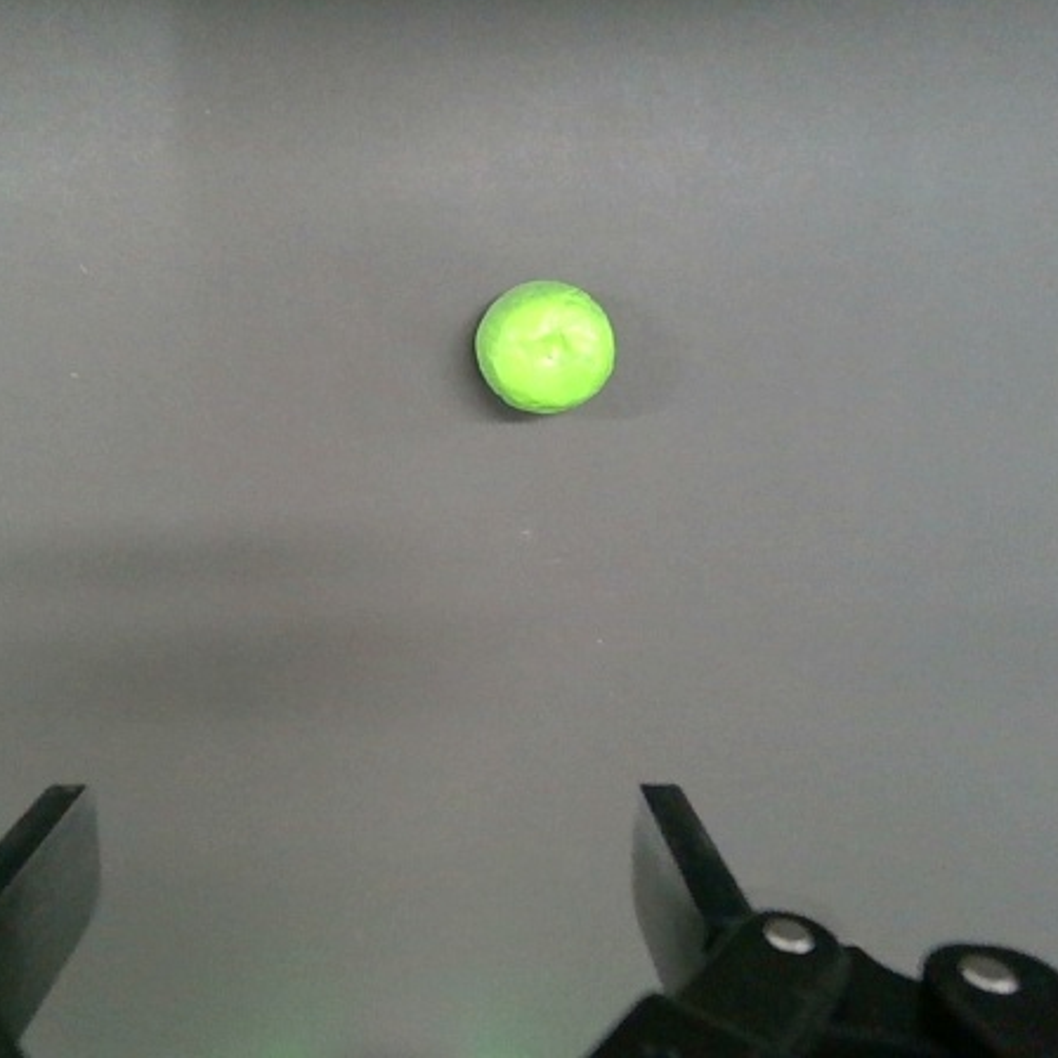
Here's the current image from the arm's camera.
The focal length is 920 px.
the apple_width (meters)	0.075
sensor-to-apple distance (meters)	0.475
